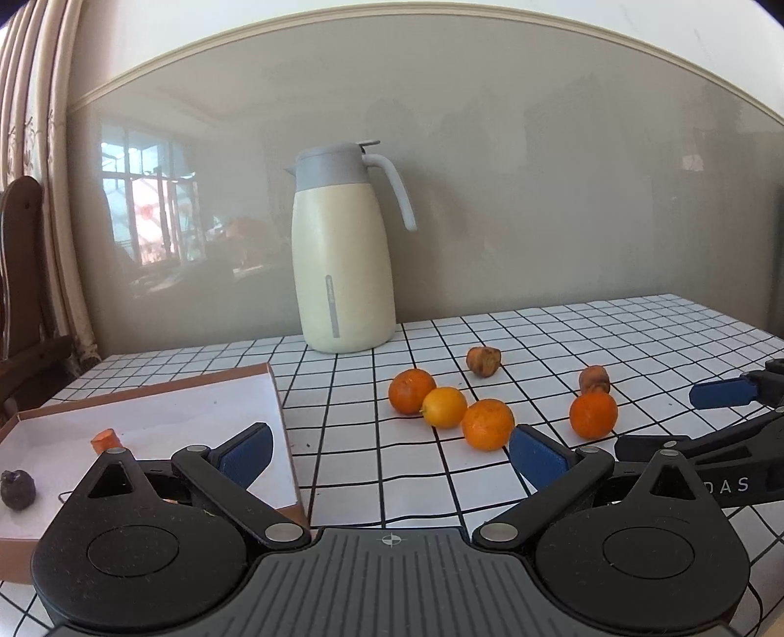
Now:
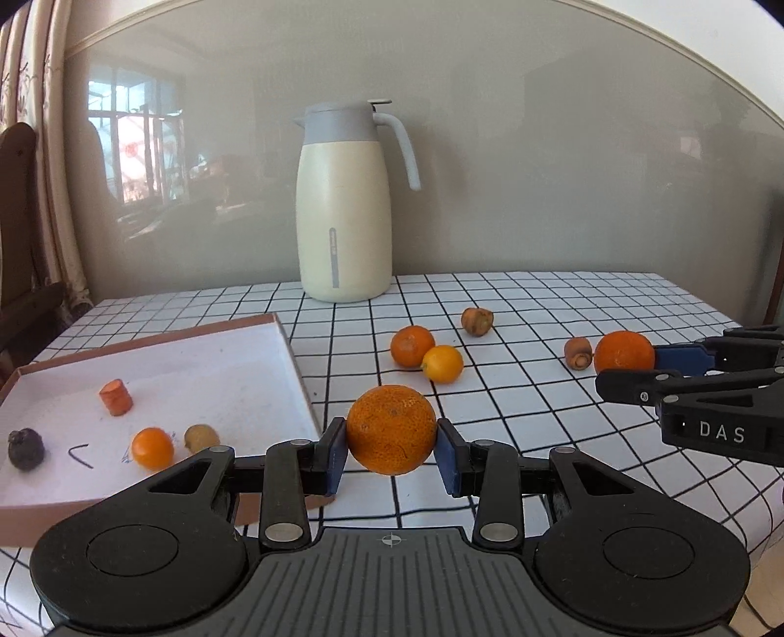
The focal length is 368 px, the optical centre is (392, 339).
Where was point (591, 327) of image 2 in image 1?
[608, 355]
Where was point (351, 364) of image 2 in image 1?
[348, 414]
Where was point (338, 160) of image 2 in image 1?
[329, 205]
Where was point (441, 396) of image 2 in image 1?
[444, 442]
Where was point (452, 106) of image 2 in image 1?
[444, 143]
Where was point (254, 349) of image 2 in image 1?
[248, 401]
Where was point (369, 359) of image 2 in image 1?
[367, 408]
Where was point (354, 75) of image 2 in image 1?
[344, 121]
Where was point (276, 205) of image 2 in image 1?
[277, 258]
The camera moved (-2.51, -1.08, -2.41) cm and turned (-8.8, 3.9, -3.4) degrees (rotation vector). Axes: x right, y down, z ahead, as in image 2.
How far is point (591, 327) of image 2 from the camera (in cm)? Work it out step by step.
In image 1: (608, 355)
Lens distortion: too large to triangulate
Estimated depth: about 42.4 cm
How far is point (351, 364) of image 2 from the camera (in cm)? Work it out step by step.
In image 1: (348, 414)
Lens distortion: small
With the camera's turn undone = (348, 414) rotated by (8.8, -3.9, 3.4) degrees = (321, 354)
Disparity in x = 321 - 351 = -30 px
Pixels from centre = 321 - 392 = -71 px
Depth = (focal length * move right - pixels from centre * move ahead) / disparity = (368 * (-2.51) - (-71) * (-2.41)) / (-30) = (-923.68 - 171.11) / (-30) = -1094.79 / (-30) = 36.5 cm
